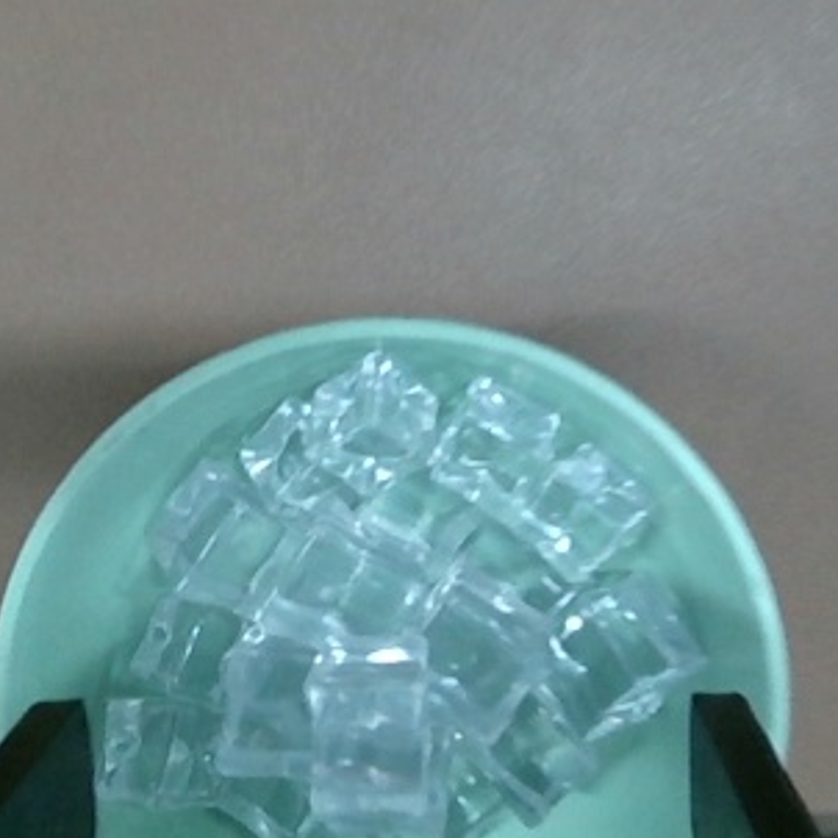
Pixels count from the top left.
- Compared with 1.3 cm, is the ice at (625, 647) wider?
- Yep
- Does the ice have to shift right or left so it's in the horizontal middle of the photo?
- Left
